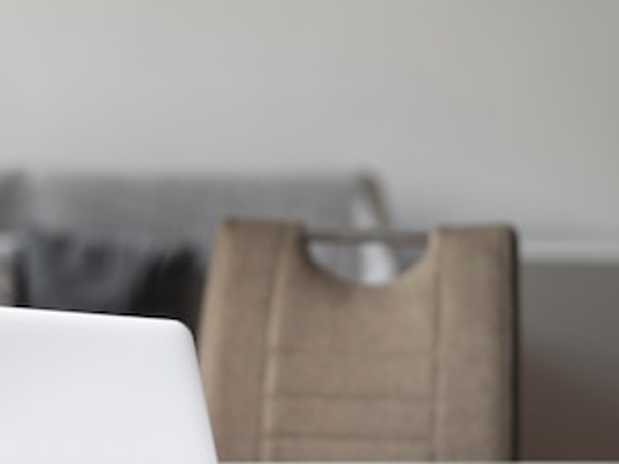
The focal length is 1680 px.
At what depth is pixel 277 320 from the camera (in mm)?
2161

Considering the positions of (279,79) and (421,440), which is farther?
(279,79)

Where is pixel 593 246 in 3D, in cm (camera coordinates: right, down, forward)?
(69, 4, 408)

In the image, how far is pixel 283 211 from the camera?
395 cm

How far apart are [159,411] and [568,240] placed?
3101mm

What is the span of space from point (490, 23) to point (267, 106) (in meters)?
0.60

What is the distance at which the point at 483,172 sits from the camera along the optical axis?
166 inches

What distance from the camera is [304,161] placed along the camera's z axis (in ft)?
13.8

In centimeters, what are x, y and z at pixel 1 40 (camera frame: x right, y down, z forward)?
(-76, -48, 415)

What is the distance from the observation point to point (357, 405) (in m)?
2.12

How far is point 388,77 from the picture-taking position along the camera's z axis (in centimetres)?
420

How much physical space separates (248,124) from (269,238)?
2.01 m

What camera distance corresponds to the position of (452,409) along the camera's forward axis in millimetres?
2099

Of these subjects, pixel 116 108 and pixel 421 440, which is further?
pixel 116 108

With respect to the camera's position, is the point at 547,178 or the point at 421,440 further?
the point at 547,178

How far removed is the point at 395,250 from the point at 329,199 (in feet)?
1.06

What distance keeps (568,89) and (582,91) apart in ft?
0.12

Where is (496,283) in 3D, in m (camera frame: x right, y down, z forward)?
(0.24, 0.07, 2.13)

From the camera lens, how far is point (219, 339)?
7.07 ft

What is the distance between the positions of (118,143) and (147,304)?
63 cm

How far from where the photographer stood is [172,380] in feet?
4.01
